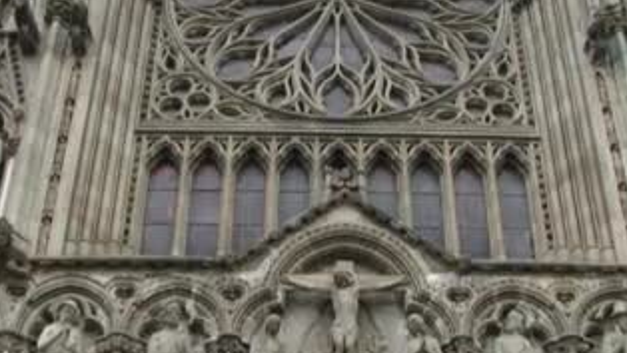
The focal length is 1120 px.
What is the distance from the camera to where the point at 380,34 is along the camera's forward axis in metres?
16.9

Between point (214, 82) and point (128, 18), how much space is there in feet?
5.04

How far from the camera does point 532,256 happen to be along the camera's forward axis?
13885mm

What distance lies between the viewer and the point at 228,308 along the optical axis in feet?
38.9

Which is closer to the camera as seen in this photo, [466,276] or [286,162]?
[466,276]

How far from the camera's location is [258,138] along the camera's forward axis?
593 inches

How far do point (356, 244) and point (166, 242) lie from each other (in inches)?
113

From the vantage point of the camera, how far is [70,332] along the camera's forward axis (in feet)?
38.2

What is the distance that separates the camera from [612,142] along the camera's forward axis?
13.9 meters

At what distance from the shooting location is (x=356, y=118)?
50.0 ft

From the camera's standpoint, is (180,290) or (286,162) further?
(286,162)

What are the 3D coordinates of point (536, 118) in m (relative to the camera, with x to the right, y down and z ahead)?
(3.02, -0.79, 15.24)

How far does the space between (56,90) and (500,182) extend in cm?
583

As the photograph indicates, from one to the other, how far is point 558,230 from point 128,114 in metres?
5.79

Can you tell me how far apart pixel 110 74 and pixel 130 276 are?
152 inches

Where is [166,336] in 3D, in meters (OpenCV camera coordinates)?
(-1.51, 1.65, 11.59)

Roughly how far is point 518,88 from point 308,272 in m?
5.11

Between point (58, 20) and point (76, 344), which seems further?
point (58, 20)

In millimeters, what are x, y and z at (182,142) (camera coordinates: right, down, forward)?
(-1733, -447, 15011)

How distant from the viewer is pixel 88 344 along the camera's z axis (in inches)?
463

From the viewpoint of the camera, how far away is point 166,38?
54.1 ft
